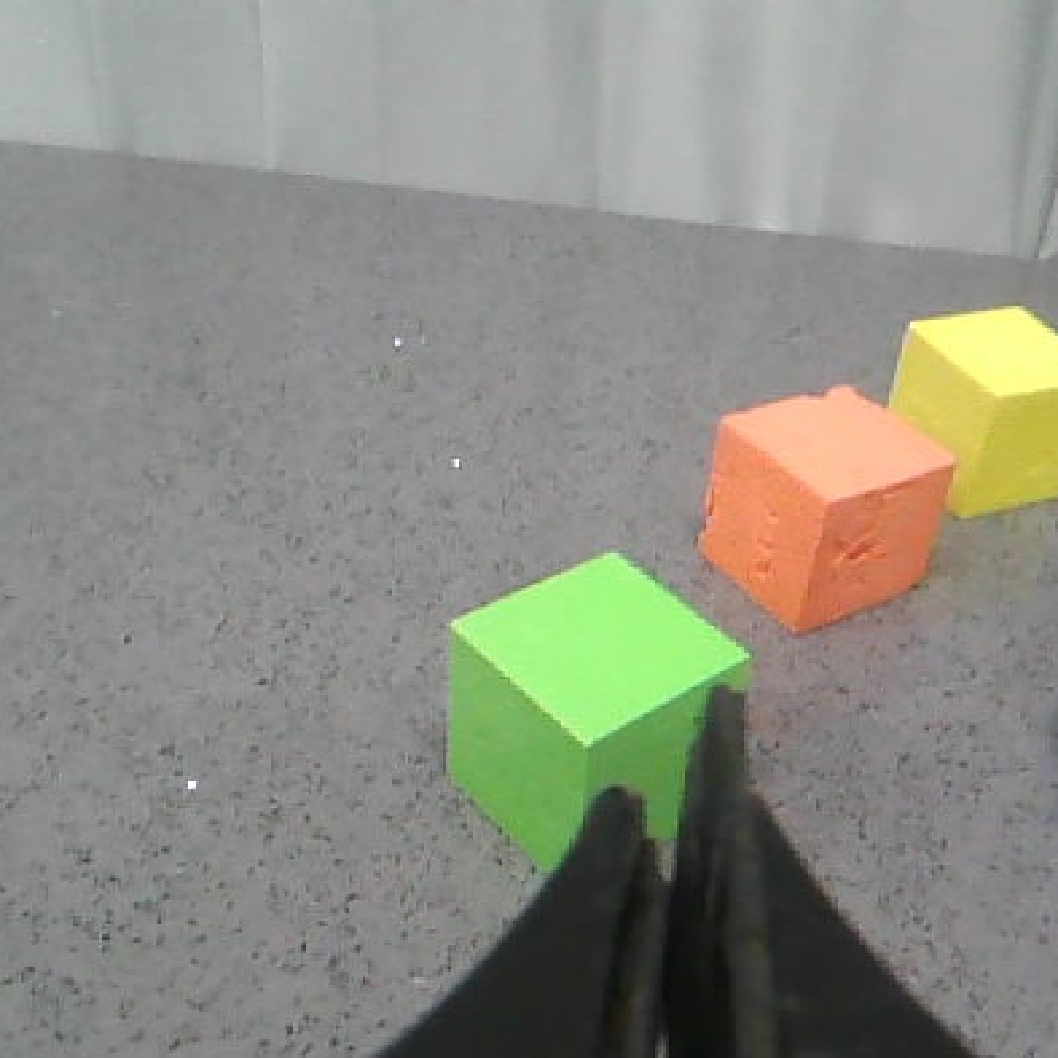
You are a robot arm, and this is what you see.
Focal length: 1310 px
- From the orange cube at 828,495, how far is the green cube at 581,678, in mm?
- About 126 millimetres
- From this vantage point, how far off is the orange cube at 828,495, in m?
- About 0.434 metres
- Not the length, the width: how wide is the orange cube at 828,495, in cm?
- About 8.4 centimetres
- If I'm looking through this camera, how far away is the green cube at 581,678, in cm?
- About 34.8 centimetres
